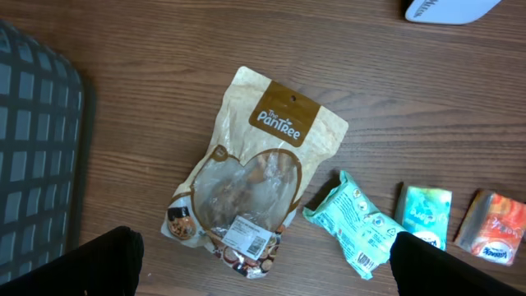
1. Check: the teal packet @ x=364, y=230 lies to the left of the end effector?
no
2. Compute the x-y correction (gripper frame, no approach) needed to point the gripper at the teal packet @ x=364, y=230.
The gripper should go 120 millimetres right and 155 millimetres down.
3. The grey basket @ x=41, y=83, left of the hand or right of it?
Left.
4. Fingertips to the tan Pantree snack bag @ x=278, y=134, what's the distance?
The gap is 221 millimetres.
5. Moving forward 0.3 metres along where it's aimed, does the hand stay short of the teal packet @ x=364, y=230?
no
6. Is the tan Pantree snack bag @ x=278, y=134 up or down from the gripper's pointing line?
Move the gripper down.
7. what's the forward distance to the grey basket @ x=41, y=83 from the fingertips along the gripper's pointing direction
176 millimetres.
